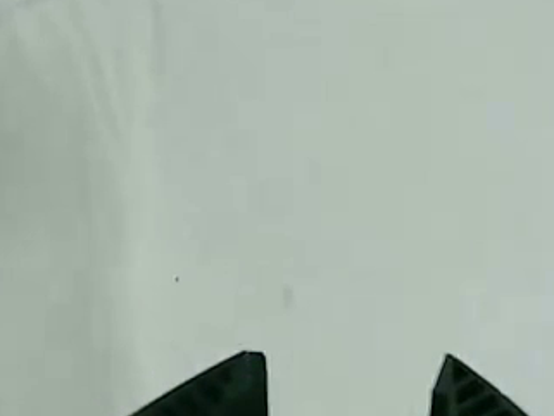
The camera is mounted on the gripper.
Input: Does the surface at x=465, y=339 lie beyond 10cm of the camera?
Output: Yes.
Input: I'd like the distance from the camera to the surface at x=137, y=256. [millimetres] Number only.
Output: 238
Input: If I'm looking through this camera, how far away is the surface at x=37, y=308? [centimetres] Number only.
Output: 23.4
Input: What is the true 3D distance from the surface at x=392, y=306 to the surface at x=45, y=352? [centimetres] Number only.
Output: 10.9
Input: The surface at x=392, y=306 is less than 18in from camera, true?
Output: Yes.
